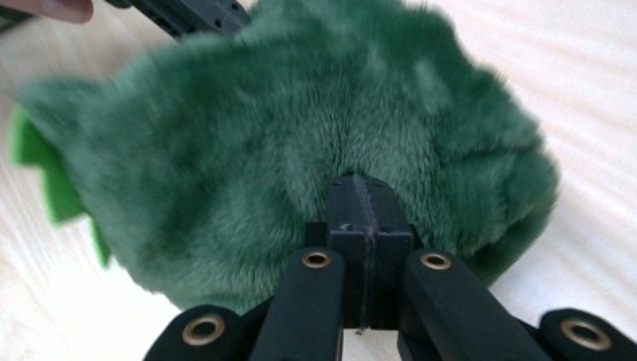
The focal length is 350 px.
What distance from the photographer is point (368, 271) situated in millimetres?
77

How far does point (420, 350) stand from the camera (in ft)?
0.220

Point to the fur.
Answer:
[347, 128]

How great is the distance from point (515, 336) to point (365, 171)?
2.27 inches

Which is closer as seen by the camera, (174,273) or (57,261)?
(174,273)

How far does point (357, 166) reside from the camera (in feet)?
0.327

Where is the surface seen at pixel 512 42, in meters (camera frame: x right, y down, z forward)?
(0.102, -0.073, 0.182)

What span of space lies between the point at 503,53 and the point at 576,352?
0.549ft

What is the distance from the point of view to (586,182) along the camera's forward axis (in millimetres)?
140

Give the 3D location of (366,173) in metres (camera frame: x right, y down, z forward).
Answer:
(0.014, -0.002, 0.100)

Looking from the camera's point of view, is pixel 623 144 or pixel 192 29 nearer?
pixel 192 29

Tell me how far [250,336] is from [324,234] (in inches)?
1.26

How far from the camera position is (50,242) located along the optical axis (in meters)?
0.165

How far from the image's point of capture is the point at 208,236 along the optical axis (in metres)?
0.096

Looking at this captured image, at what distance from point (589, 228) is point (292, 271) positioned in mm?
125

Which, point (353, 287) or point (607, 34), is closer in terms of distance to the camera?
point (353, 287)

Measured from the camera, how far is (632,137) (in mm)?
146

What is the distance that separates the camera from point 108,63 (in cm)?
22.7
